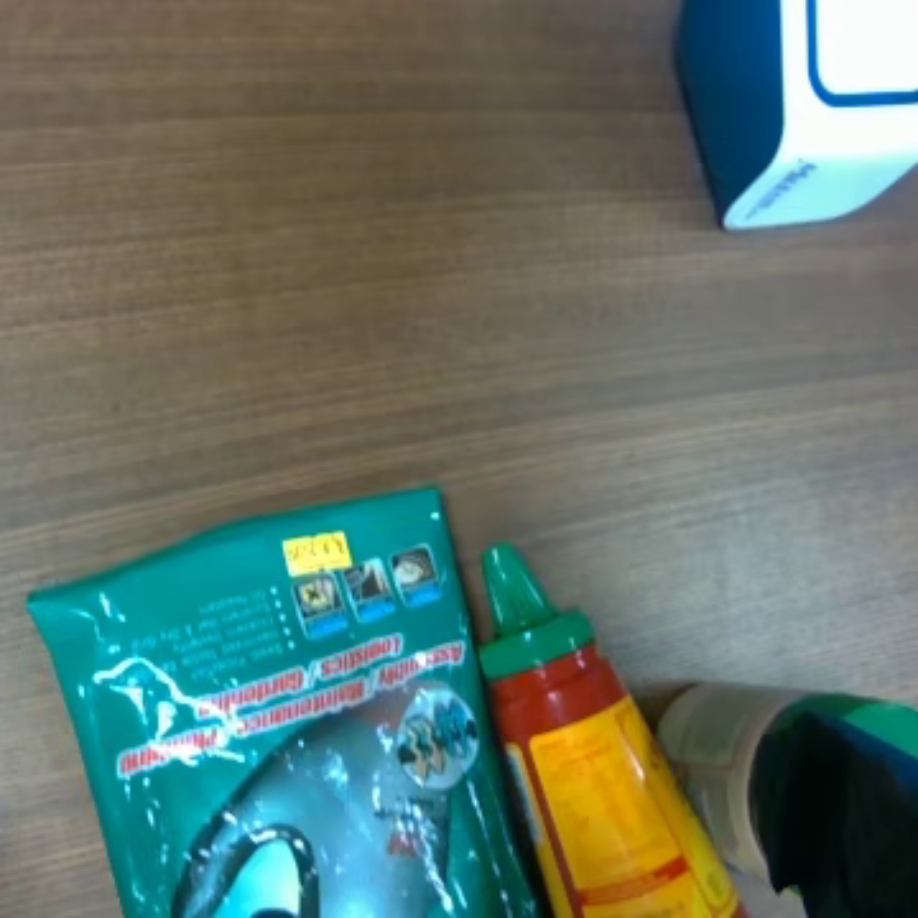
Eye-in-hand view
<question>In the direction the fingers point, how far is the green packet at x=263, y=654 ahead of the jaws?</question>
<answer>That'd be 13.8 centimeters.</answer>
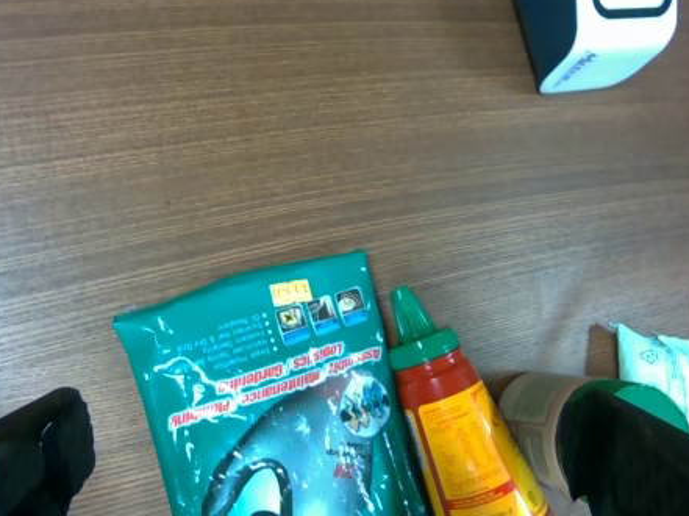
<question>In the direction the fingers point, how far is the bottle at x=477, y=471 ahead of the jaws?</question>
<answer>That'd be 10.6 centimeters.</answer>
